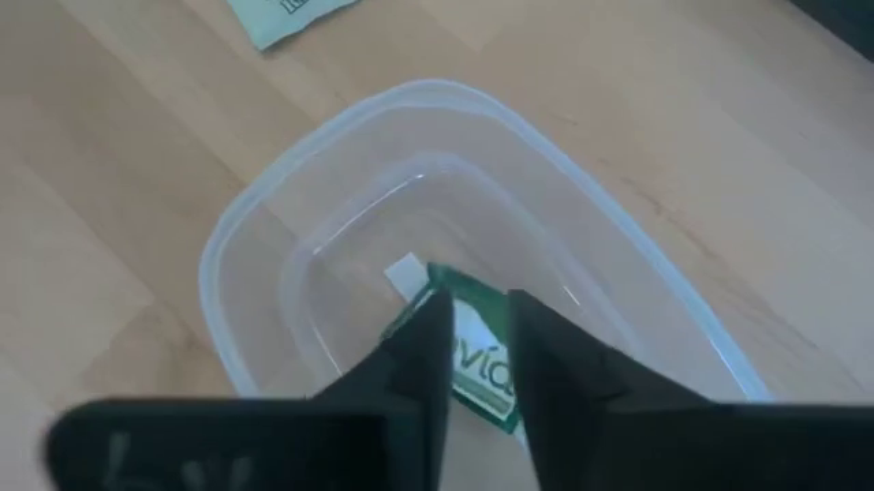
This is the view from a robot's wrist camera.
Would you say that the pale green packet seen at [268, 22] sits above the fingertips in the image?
yes
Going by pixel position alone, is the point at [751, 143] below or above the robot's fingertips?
above
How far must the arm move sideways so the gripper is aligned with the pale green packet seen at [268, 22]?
left: 7.5 cm
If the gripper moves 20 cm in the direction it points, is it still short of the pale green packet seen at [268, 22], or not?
no
